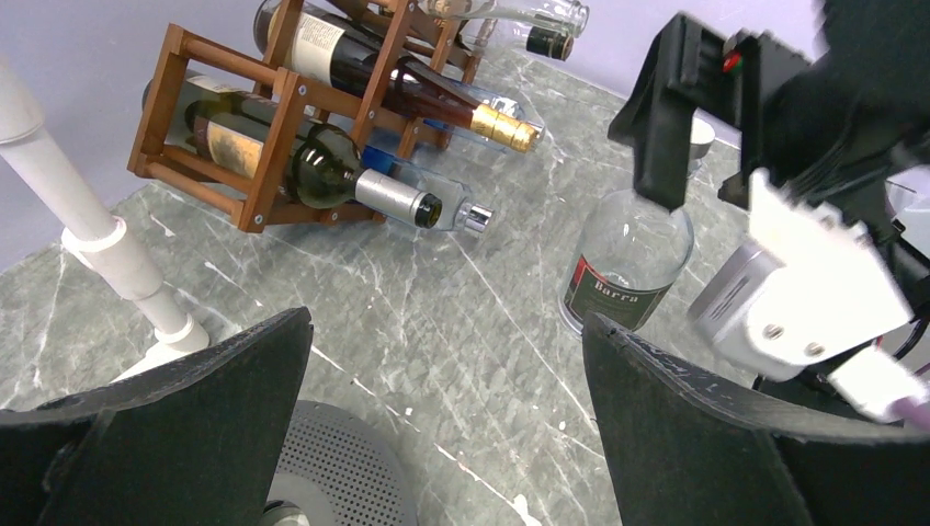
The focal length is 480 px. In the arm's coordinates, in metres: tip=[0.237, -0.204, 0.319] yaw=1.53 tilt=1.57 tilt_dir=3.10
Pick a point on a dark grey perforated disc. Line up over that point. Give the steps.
Dark grey perforated disc: pixel (337, 454)
Going straight down, the gripper lands at: (444, 520)
Gap right in the picture ≈ -0.080 m
Gap up in the picture ≈ 0.030 m
Picture right, in the arm's axes = (cos(yaw), sin(yaw)) = (cos(1.53), sin(1.53)) = (0.041, 0.999)
Picture up, in the arm's axes = (-sin(yaw), cos(yaw)) = (-0.999, 0.041)
Move = gap right × picture right + gap up × picture up = -0.080 × (0.041, 0.999) + 0.030 × (-0.999, 0.041) = (-0.033, -0.079) m
New position = tip + move = (0.237, -0.204) + (-0.033, -0.079) = (0.204, -0.283) m
Distance to move = √((-0.033)² + (-0.079)²) = 0.086 m
Already lined up (within 0.02 m)? 0.086 ≥ 0.02, so no
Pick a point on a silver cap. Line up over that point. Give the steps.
Silver cap: pixel (479, 214)
Going straight down, the gripper lands at: (444, 520)
Gap right in the picture ≈ 0.025 m
Gap up in the picture ≈ 0.260 m
Picture right, in the arm's axes = (cos(yaw), sin(yaw)) = (cos(1.53), sin(1.53)) = (0.041, 0.999)
Picture up, in the arm's axes = (-sin(yaw), cos(yaw)) = (-0.999, 0.041)
Move = gap right × picture right + gap up × picture up = 0.025 × (0.041, 0.999) + 0.260 × (-0.999, 0.041) = (-0.259, 0.036) m
New position = tip + move = (0.237, -0.204) + (-0.259, 0.036) = (-0.022, -0.168) m
Distance to move = √((-0.259)² + 0.036²) = 0.261 m
Already lined up (within 0.02 m)? 0.261 ≥ 0.02, so no
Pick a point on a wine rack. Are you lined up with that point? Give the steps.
Wine rack: pixel (421, 33)
Going straight down, the gripper lands at: (444, 520)
Gap right in the picture ≈ -0.040 m
Gap up in the picture ≈ 0.417 m
Picture right, in the arm's axes = (cos(yaw), sin(yaw)) = (cos(1.53), sin(1.53)) = (0.041, 0.999)
Picture up, in the arm's axes = (-sin(yaw), cos(yaw)) = (-0.999, 0.041)
Move = gap right × picture right + gap up × picture up = -0.040 × (0.041, 0.999) + 0.417 × (-0.999, 0.041) = (-0.418, -0.023) m
New position = tip + move = (0.237, -0.204) + (-0.418, -0.023) = (-0.181, -0.227) m
Distance to move = √((-0.418)² + (-0.023)²) = 0.419 m
Lined up (within 0.02 m)? 0.419 ≥ 0.02, so no
